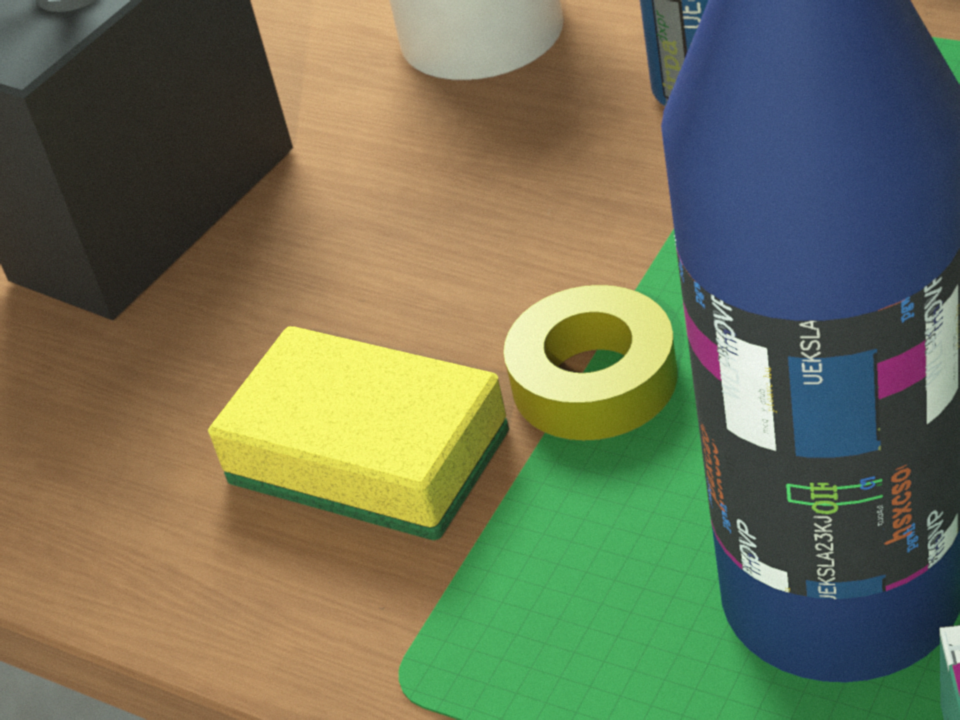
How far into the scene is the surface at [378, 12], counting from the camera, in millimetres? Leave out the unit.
907
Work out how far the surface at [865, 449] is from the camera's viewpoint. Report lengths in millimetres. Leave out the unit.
520
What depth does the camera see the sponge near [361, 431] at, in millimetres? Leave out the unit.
664
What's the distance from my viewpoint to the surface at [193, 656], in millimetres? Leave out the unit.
641
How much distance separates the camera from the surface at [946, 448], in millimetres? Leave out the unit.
539
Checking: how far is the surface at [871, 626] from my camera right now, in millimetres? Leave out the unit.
571
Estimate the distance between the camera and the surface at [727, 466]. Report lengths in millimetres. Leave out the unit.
548
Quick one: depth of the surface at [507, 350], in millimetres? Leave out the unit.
694
